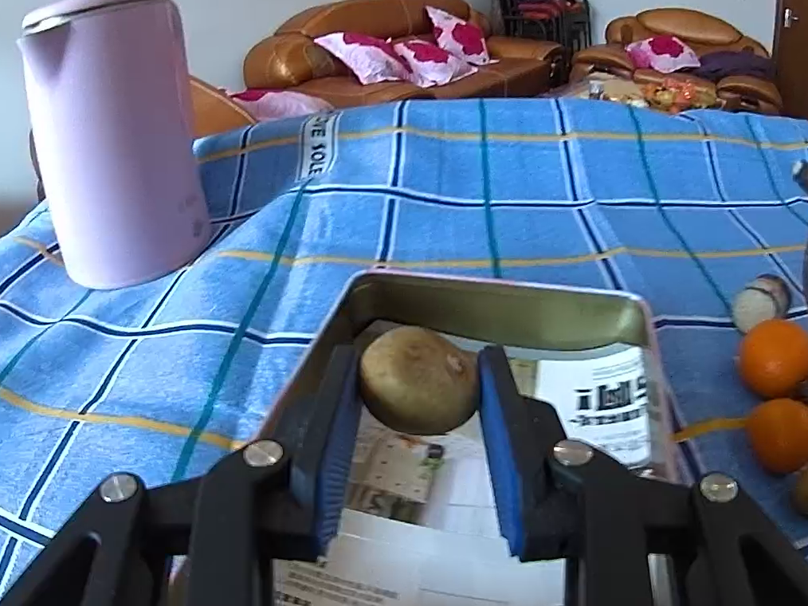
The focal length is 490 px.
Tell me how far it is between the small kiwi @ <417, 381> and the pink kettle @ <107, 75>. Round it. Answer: 12 in
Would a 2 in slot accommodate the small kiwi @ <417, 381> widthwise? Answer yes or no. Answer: yes
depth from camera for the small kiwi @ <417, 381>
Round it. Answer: 4 in
